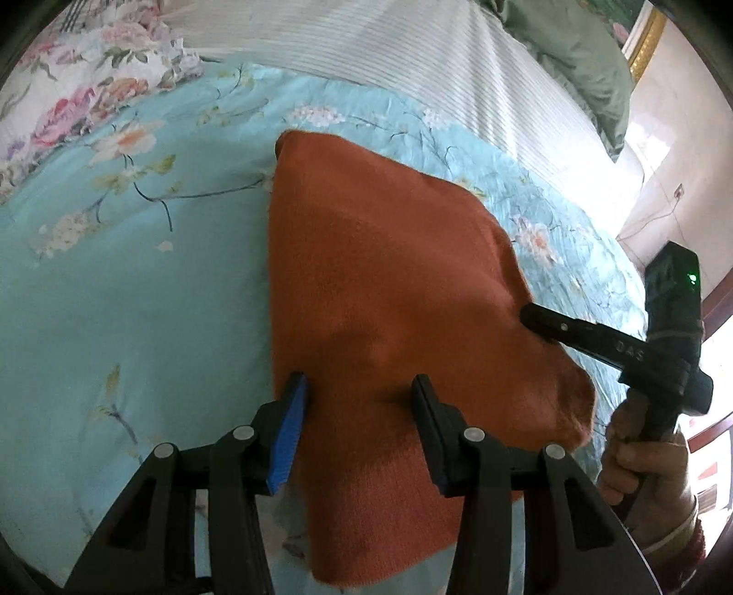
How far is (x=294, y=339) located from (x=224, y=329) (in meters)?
0.051

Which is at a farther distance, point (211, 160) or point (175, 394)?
point (211, 160)

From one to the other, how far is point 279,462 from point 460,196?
0.878 ft

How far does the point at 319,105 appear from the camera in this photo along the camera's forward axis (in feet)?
1.052

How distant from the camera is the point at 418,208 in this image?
0.702ft

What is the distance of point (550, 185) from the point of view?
54.1 centimetres

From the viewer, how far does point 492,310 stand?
0.587 ft

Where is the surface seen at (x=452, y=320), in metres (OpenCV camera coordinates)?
(0.053, 0.007, 0.159)

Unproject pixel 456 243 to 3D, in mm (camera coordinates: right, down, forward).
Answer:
(75, -51, 210)

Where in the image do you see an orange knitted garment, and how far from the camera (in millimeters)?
(391, 283), 153 millimeters

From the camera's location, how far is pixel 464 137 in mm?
441

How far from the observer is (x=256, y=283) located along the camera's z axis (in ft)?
0.552

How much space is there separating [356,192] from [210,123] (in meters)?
0.218

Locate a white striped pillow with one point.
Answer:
(411,60)

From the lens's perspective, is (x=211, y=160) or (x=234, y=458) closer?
(x=234, y=458)

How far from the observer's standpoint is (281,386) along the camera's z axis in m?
0.116

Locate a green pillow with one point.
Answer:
(572, 50)

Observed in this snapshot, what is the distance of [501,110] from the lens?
41.7cm

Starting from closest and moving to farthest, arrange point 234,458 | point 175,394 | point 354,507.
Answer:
point 234,458, point 354,507, point 175,394

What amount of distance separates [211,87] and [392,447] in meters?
0.468

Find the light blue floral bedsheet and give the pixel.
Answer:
(113, 275)
